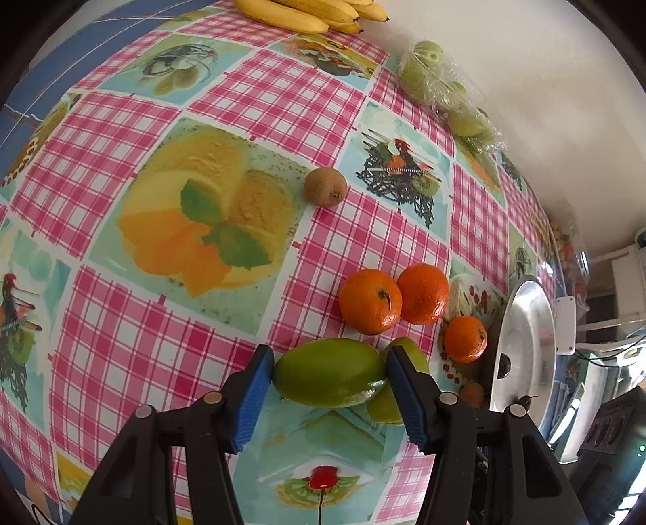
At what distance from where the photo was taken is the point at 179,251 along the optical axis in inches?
4.57

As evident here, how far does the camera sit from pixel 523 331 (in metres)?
0.250

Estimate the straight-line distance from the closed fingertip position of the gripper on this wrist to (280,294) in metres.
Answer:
0.039

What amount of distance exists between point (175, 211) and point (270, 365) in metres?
0.100

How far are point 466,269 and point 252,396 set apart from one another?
8.21 inches

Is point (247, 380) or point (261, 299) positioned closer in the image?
point (247, 380)

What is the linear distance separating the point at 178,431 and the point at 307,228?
127 millimetres

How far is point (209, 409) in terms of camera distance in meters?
0.068

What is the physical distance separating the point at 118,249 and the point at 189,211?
48 millimetres

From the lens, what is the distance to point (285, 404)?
125 millimetres

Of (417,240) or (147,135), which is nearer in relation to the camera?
(147,135)

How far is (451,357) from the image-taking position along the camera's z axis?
16.9 centimetres

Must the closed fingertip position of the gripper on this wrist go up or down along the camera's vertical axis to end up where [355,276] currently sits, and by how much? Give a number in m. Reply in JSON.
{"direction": "up", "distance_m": 0.039}

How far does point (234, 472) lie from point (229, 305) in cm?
9.7

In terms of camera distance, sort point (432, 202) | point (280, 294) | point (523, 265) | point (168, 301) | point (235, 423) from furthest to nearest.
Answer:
point (523, 265), point (432, 202), point (280, 294), point (168, 301), point (235, 423)

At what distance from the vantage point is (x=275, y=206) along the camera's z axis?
143mm

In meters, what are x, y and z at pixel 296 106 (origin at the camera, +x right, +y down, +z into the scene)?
(-0.025, -0.145, 0.163)

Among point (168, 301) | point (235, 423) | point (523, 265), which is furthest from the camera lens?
point (523, 265)

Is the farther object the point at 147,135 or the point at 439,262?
the point at 439,262

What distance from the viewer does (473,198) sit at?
23.8cm

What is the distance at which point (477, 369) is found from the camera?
0.196m

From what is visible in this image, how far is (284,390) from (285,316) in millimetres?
42

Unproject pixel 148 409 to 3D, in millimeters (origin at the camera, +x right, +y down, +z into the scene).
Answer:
(-62, 43, 61)

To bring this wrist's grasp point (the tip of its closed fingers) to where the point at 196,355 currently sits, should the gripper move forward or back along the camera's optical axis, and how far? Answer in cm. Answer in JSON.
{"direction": "back", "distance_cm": 2.0}

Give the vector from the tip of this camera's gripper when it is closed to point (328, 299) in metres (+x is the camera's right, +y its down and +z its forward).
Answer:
(0.001, -0.026, 0.017)

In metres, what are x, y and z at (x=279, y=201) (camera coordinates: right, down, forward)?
(-0.029, -0.051, 0.145)

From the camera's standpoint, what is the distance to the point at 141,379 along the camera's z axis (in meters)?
0.095
